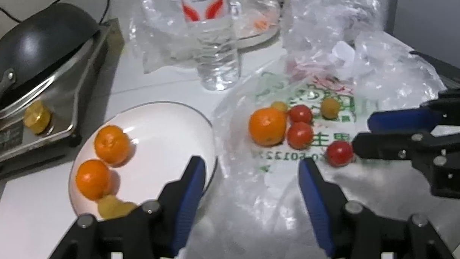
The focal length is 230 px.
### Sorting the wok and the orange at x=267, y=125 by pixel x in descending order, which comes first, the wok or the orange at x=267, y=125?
the orange

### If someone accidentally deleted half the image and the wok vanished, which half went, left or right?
left

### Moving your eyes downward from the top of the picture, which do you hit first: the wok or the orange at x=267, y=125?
the wok

